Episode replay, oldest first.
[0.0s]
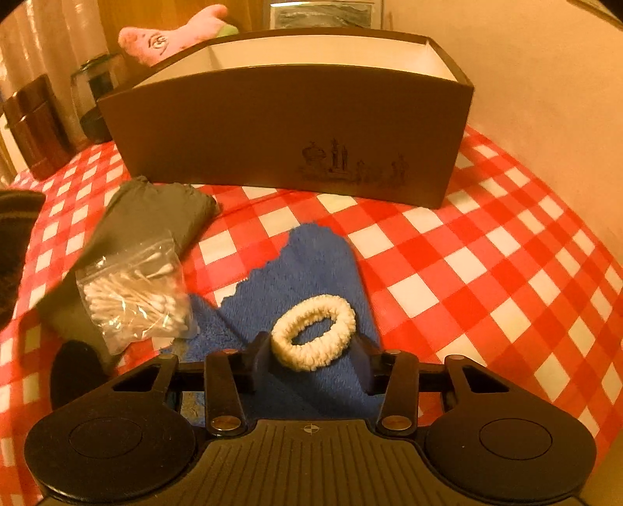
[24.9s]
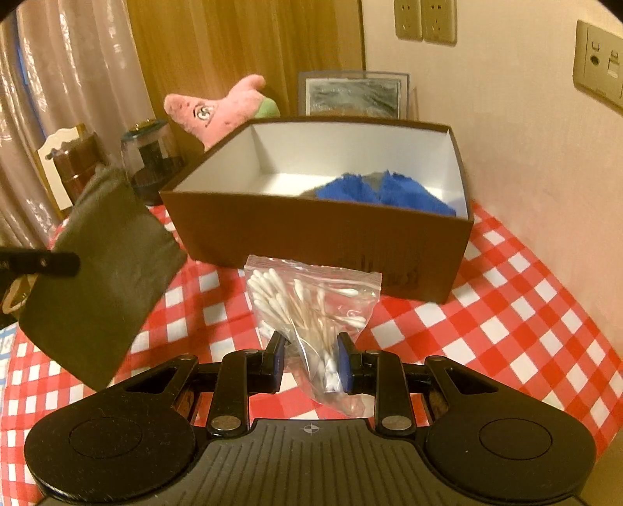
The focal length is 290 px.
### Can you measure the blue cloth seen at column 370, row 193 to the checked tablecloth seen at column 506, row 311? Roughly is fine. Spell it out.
Twenty-two centimetres

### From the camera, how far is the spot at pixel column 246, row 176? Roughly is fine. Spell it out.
Forty-nine centimetres

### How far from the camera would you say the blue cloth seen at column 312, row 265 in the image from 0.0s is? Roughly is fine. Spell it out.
Twenty centimetres

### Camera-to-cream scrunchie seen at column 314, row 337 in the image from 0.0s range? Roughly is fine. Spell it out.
Seventeen centimetres

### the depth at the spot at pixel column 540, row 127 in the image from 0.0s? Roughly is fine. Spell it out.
Twenty-four centimetres

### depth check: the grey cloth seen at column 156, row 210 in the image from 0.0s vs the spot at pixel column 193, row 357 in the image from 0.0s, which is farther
The grey cloth seen at column 156, row 210 in the image from 0.0s

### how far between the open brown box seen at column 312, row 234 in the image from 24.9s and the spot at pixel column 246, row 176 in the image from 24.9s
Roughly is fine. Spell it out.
Twenty-seven centimetres

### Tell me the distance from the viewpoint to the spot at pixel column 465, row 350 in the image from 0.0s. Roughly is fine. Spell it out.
Sixteen centimetres

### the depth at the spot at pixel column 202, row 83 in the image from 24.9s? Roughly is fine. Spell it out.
Fifty centimetres

